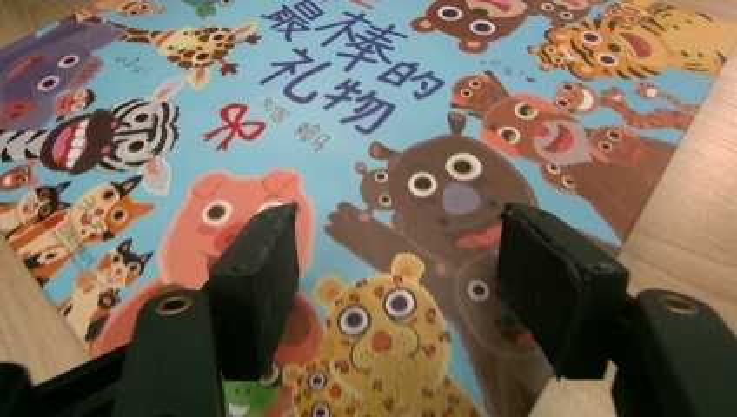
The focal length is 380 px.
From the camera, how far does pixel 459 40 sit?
0.547 feet

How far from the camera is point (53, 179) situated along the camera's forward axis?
0.445 ft

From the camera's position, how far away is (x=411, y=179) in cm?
12.7

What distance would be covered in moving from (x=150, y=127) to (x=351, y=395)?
0.125 m

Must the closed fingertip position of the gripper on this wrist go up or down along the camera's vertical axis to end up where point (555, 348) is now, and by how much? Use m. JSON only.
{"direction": "down", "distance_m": 0.020}

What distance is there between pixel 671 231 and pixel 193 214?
0.166 metres

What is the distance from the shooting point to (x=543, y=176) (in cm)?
12.5

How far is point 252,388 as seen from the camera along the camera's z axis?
95 millimetres

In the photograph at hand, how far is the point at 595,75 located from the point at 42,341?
0.731 ft

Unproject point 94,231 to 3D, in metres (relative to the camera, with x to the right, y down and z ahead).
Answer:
(-0.089, 0.008, 0.123)

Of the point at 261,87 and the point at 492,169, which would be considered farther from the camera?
the point at 261,87

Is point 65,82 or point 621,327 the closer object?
point 621,327

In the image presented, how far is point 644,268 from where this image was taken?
0.417 feet

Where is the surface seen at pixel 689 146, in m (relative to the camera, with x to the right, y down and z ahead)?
(0.132, -0.025, 0.154)

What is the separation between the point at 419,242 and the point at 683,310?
2.56 inches

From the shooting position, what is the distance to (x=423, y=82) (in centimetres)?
15.3

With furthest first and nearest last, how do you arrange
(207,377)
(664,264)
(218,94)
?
1. (218,94)
2. (664,264)
3. (207,377)

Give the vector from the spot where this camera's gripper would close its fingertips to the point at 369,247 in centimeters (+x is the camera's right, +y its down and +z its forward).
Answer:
(-0.8, 0.5, 0.2)

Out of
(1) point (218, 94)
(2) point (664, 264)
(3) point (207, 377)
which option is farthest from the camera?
(1) point (218, 94)

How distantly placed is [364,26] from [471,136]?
81 millimetres

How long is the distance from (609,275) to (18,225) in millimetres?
169

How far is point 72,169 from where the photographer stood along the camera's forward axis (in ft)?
0.453

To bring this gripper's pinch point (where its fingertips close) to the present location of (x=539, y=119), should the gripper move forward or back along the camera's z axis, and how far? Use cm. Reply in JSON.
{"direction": "forward", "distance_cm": 2.7}

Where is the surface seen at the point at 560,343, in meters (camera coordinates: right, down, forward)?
(0.036, 0.025, 0.069)

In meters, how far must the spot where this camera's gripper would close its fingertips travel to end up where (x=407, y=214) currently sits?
0.009

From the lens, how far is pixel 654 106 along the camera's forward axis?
14.0 cm

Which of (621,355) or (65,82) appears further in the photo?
(65,82)
